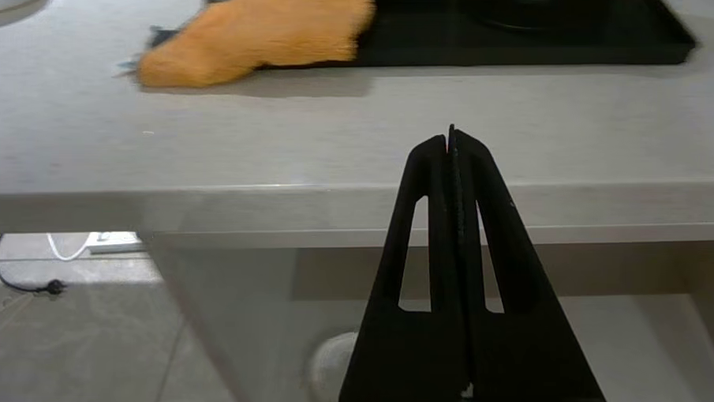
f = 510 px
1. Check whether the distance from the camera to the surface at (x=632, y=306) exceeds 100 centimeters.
No
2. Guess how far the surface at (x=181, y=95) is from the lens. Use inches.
15.7
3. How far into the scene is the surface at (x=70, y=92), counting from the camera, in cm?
41.1
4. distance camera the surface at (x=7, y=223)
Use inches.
13.7
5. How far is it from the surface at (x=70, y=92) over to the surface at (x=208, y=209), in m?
0.174
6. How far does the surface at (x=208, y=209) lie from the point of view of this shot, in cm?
33.3
